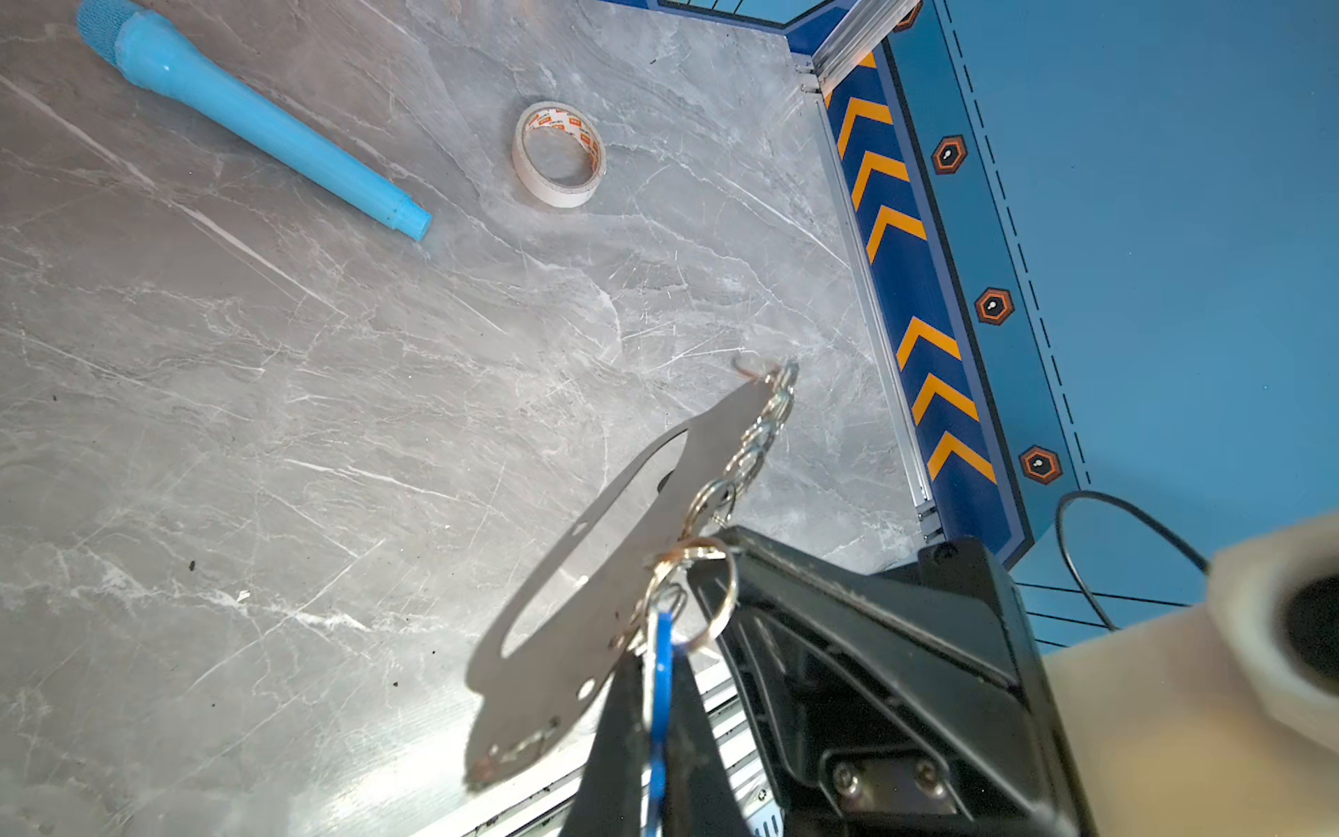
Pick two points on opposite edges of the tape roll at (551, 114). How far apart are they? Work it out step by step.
Actual span ≈ 10.3 cm
Opposite edges: (536, 197), (579, 111)
Span in pixels = √((579 - 536)² + (197 - 111)²) = 96 px
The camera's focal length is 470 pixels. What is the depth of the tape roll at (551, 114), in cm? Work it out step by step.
Depth = focal length × actual span / span in pixels = 470 × 10.3 / 96 = 50.4 cm
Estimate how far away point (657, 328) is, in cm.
51.2
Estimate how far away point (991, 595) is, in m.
0.133
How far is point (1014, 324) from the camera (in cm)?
59.5
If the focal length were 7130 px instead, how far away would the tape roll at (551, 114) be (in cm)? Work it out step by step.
Depth = focal length × actual span / span in pixels = 7130 × 10.3 / 96 = 765.0 cm
